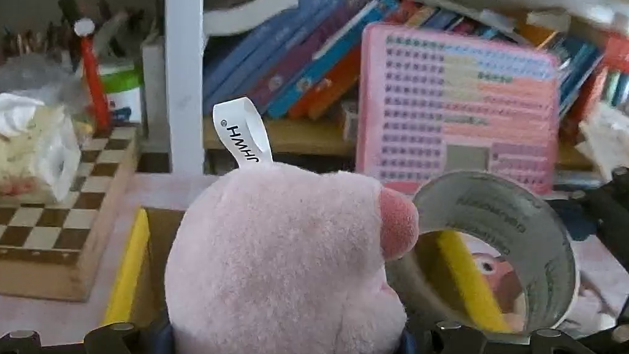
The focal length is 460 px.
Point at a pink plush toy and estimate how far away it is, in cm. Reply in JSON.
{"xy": [288, 320], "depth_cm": 10.2}
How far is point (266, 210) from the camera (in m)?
0.11
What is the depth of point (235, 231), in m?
0.11
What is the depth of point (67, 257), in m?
0.37
